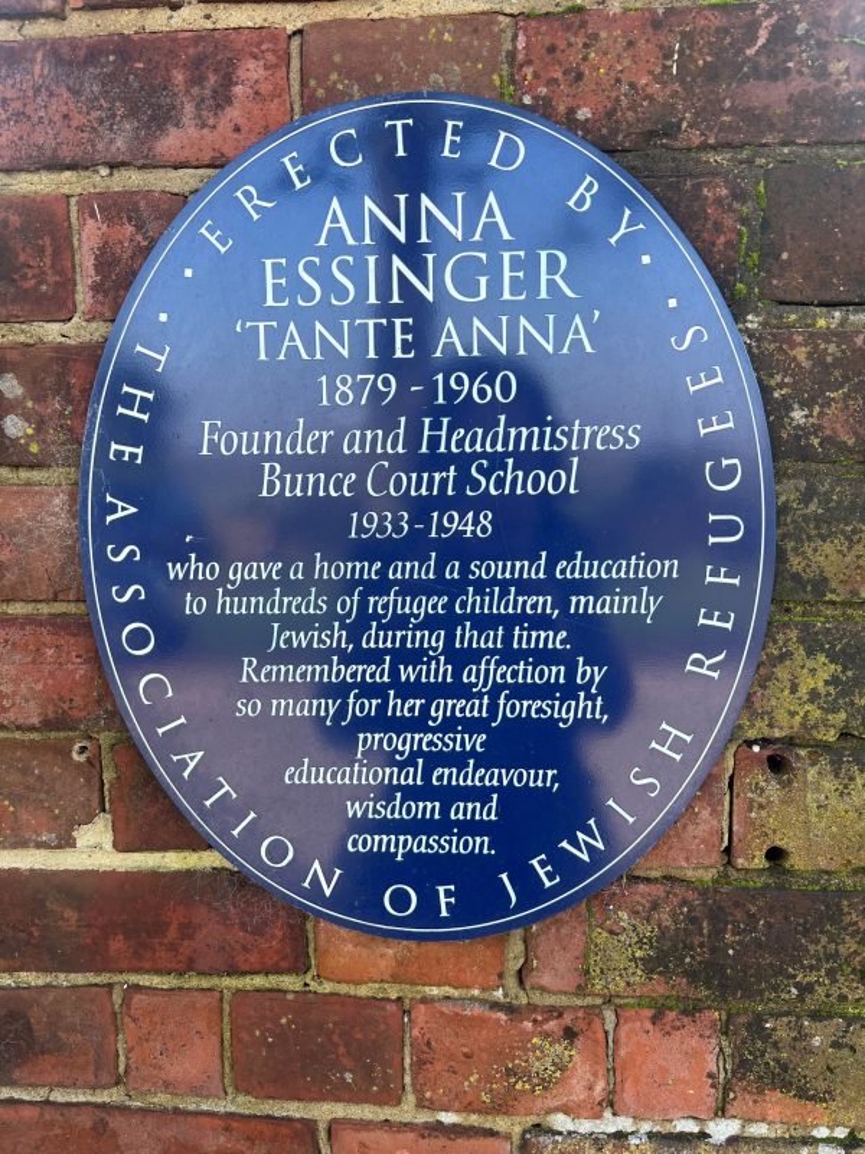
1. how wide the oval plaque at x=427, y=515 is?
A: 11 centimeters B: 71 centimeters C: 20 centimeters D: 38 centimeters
D: 38 centimeters
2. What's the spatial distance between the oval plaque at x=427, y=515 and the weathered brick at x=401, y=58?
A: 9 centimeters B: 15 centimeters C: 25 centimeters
C: 25 centimeters
